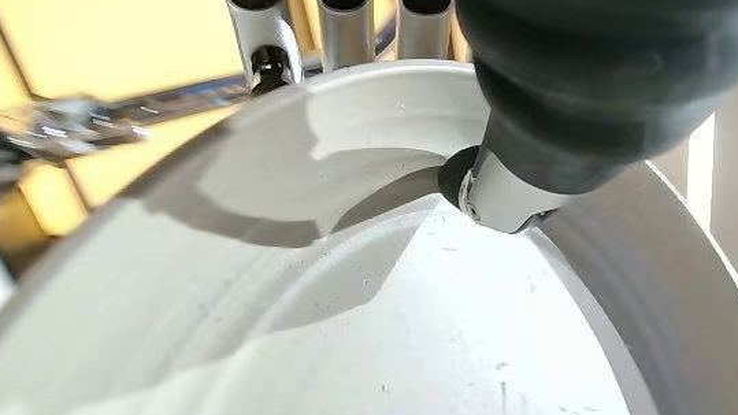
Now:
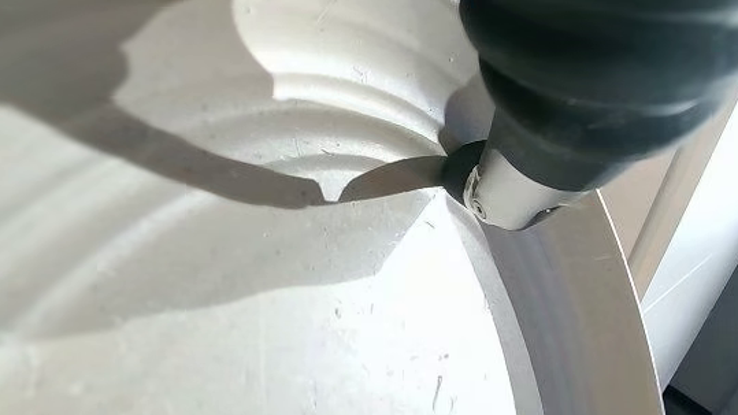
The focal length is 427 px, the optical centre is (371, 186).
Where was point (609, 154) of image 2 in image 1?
on the gripper
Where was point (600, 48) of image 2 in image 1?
on the gripper
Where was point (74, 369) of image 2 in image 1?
out of view
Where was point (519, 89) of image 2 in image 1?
on the gripper
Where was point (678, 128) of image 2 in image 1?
on the gripper
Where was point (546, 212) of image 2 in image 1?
on the gripper
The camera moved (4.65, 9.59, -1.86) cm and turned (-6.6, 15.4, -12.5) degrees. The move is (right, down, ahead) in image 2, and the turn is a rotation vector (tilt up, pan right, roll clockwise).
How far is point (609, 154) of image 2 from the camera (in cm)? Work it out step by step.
In image 1: it moves with the camera, so can't triangulate
Depth by eye ~ 6.9 cm
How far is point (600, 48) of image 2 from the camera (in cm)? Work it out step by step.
In image 1: it moves with the camera, so can't triangulate
Depth by eye ~ 5.6 cm
